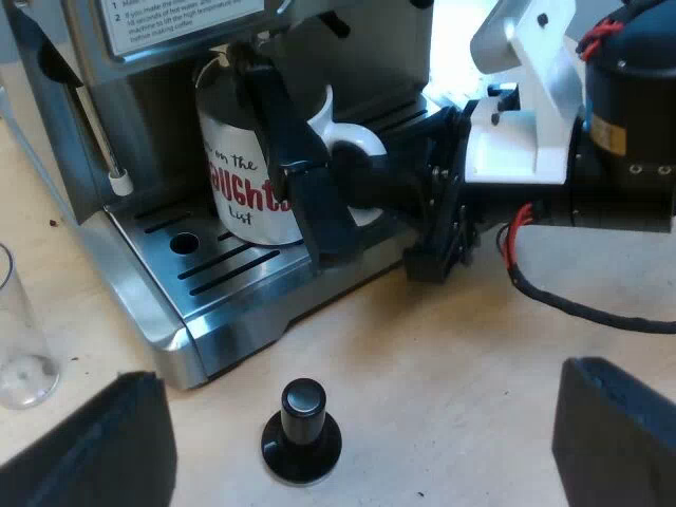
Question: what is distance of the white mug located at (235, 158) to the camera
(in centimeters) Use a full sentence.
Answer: The depth of the white mug located at (235, 158) is 36.7 cm.

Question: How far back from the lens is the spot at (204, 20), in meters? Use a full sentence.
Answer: The distance from the camera to the spot at (204, 20) is 0.264 m.

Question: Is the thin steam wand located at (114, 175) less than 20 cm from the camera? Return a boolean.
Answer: false

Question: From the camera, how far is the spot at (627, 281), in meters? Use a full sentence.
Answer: The estimated depth of the spot at (627, 281) from the camera is 0.510 m.

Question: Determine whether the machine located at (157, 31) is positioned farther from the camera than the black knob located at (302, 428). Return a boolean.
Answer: false

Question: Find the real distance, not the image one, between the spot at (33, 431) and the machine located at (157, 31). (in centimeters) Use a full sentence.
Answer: distance from the spot at (33, 431) to the machine located at (157, 31) is roughly 26.7 cm

